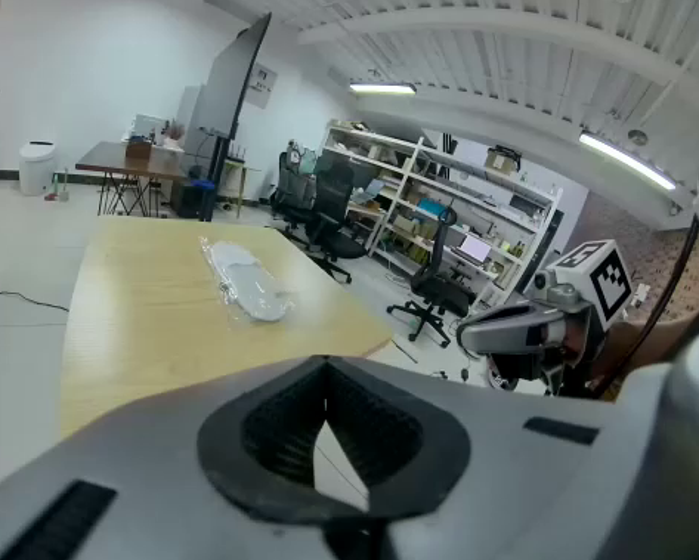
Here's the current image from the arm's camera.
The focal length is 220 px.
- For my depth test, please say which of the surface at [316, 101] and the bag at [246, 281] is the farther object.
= surface at [316, 101]
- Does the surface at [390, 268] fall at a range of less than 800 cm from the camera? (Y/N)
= Y.
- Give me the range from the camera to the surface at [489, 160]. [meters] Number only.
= 2.439
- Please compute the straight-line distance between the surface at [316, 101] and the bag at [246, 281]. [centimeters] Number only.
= 415.9
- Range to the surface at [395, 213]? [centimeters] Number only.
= 345.3
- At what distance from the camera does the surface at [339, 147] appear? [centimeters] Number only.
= 374.1
